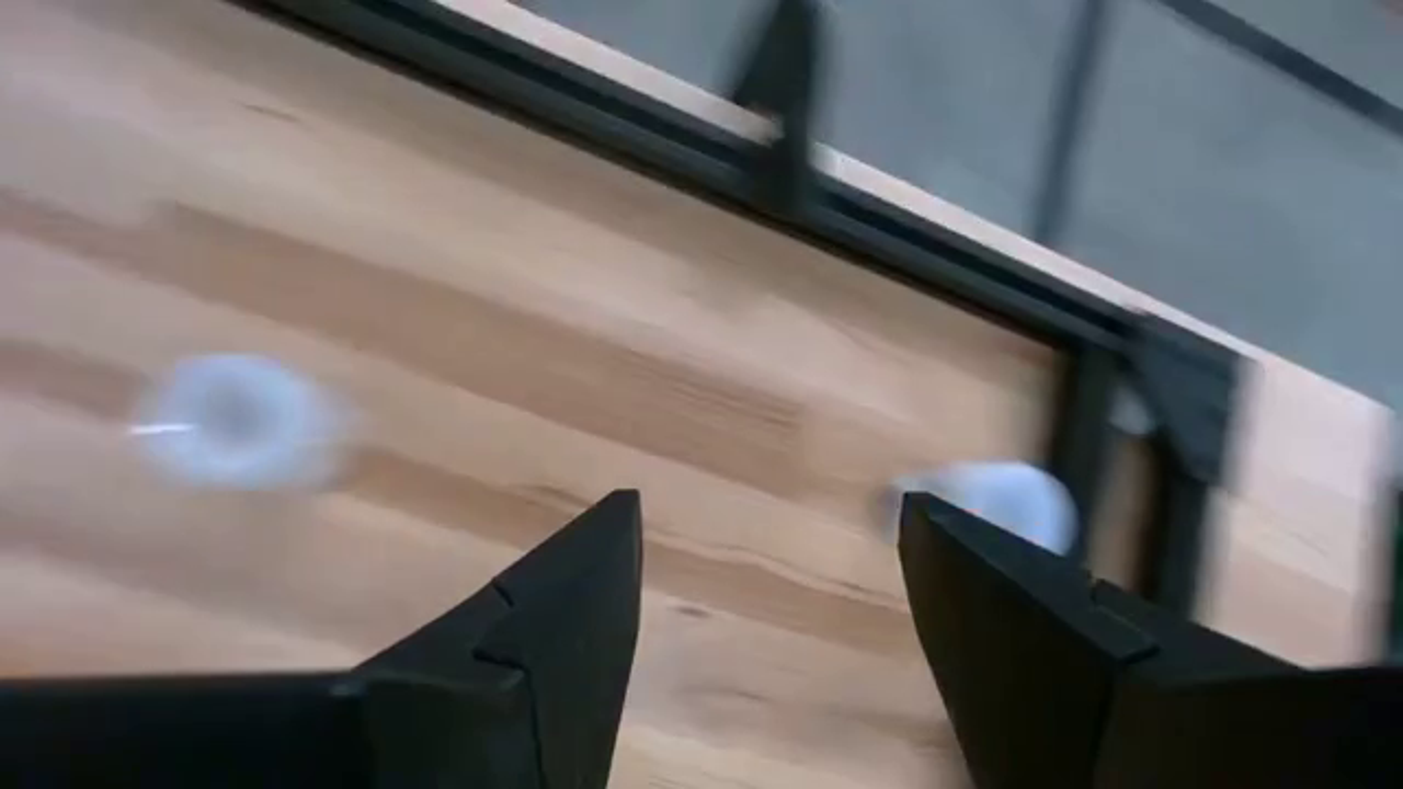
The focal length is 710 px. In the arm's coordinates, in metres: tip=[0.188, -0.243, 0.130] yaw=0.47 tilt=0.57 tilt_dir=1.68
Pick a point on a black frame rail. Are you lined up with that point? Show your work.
Black frame rail: at (757, 176)
Where the gripper would land: (652, 519)
Error right in the image ≈ 0.034 m
Error up in the image ≈ 0.125 m
Image right, in the arm's axes = (cos(yaw), sin(yaw)) = (cos(0.47), sin(0.47)) = (0.892, 0.453)
Image up, in the arm's axes = (-sin(yaw), cos(yaw)) = (-0.453, 0.892)
Move = error right * image right + error up * image up = 0.034 * (0.892, 0.453) + 0.125 * (-0.453, 0.892) = (-0.026, 0.127) m
Target = tip + move = (0.188, -0.243) + (-0.026, 0.127) = (0.162, -0.116) m
Length of the move = sqrt((-0.026)^2 + 0.127^2) = 0.130 m
Lined up (within 0.02 m)? 0.130 >= 0.02, so no
